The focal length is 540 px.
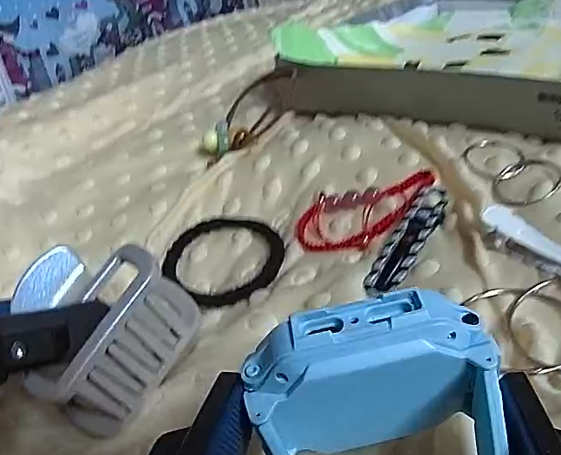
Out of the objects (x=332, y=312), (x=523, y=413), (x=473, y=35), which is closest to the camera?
(x=523, y=413)

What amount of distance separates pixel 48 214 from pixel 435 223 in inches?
8.07

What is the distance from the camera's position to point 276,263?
216 millimetres

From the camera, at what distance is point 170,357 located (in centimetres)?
17.0

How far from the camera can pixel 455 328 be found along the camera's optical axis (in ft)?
0.348

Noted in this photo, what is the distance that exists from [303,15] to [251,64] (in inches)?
4.97

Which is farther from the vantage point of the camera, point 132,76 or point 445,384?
point 132,76

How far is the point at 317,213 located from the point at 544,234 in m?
0.096

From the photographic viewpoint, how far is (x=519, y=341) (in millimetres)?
148

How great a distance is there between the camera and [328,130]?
0.935ft

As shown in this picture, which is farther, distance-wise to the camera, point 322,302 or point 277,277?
point 277,277

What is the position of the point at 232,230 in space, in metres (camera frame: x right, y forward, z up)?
(-0.022, 0.244, -0.001)

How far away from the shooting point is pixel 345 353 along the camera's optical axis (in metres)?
0.104

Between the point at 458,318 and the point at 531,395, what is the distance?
0.081 ft

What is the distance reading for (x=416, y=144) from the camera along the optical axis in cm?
25.2

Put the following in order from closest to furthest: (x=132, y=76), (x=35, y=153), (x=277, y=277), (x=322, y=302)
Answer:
(x=322, y=302) < (x=277, y=277) < (x=35, y=153) < (x=132, y=76)

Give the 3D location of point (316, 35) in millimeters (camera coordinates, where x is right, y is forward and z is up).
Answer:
(23, 358, 135)

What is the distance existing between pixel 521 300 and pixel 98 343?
5.32 inches

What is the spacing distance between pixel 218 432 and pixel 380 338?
0.037m

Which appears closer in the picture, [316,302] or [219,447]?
[219,447]

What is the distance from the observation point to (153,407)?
0.165 meters

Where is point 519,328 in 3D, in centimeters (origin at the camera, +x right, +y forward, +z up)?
(7.4, 15.3, -3.2)

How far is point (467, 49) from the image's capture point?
14.48 inches
